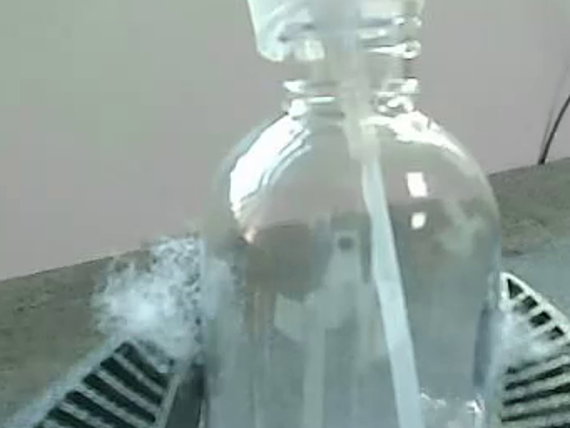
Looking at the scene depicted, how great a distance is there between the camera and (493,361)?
0.10 metres

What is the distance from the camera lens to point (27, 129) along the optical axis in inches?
17.93

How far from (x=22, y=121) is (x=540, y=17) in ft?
1.41

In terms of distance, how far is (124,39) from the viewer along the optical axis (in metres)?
0.47

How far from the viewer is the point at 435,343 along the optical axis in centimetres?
9.9

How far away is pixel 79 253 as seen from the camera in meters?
0.50

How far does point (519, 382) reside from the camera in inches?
3.86

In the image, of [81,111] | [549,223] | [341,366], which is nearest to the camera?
[341,366]

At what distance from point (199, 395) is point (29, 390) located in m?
0.29

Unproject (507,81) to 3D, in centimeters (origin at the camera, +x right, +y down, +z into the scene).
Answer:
(18.8, -11.3, 64.4)

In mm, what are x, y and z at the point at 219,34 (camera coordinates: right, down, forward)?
(-44, -120, 498)

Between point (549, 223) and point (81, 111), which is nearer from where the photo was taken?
point (81, 111)

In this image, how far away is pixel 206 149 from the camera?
52.3 centimetres

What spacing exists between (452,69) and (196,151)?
0.23m

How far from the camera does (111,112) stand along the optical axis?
1.572 feet

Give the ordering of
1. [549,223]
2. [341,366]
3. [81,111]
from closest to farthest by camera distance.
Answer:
[341,366] < [81,111] < [549,223]

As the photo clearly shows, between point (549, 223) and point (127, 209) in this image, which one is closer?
point (127, 209)

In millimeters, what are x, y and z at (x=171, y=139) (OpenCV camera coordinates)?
(-77, -50, 507)

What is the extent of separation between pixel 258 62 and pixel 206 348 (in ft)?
1.40

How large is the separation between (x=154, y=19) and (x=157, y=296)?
38.5cm

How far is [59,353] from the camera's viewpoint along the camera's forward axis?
16.06 inches
